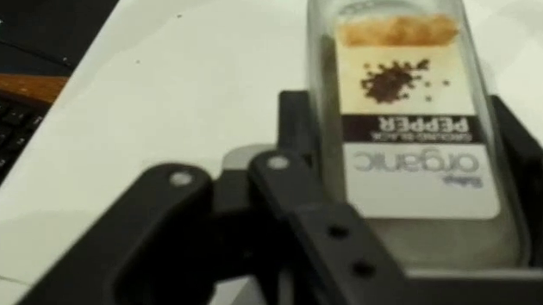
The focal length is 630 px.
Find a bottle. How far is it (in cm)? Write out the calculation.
Position in the image: (414, 166)
Edge pixels: (321, 150), (490, 104)
Size in the image = √((490 − 321)² + (150 − 104)²) = 175 px
Actual size ≈ 4.0 cm
Depth = focal length × actual size ÷ size in the image = 630 × 4.0 ÷ 175 = 14.4 cm
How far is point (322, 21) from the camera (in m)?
0.16
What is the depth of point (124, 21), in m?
0.24
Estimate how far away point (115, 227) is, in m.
0.10
